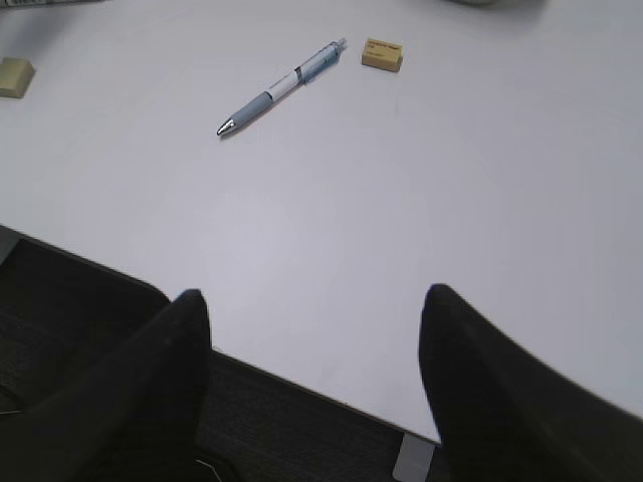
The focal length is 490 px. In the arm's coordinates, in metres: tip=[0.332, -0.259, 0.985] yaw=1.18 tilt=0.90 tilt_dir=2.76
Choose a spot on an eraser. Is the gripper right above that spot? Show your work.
Eraser: at (385, 55)
Going straight down, the gripper lands at: (317, 458)
Error right in the picture ~ 0.062 m
Error up in the picture ~ 0.288 m
Picture right, in the arm's axes = (cos(yaw), sin(yaw)) = (cos(1.18), sin(1.18)) = (0.381, 0.925)
Picture up, in the arm's axes = (-sin(yaw), cos(yaw)) = (-0.925, 0.381)
Move = error right * picture right + error up * picture up = 0.062 * (0.381, 0.925) + 0.288 * (-0.925, 0.381) = (-0.243, 0.167) m
Target = tip + move = (0.332, -0.259) + (-0.243, 0.167) = (0.089, -0.092) m
Distance to move = sqrt((-0.243)**2 + 0.167**2) = 0.295 m
Lined up (within 0.02 m)? 0.295 >= 0.02, so no
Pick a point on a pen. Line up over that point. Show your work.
Pen: at (327, 55)
Going straight down, the gripper lands at: (317, 458)
Error right in the picture ~ 0.013 m
Error up in the picture ~ 0.290 m
Picture right, in the arm's axes = (cos(yaw), sin(yaw)) = (cos(1.18), sin(1.18)) = (0.381, 0.925)
Picture up, in the arm's axes = (-sin(yaw), cos(yaw)) = (-0.925, 0.381)
Move = error right * picture right + error up * picture up = 0.013 * (0.381, 0.925) + 0.290 * (-0.925, 0.381) = (-0.263, 0.123) m
Target = tip + move = (0.332, -0.259) + (-0.263, 0.123) = (0.069, -0.136) m
Distance to move = sqrt((-0.263)**2 + 0.123**2) = 0.290 m
Already lined up (within 0.02 m)? 0.290 >= 0.02, so no
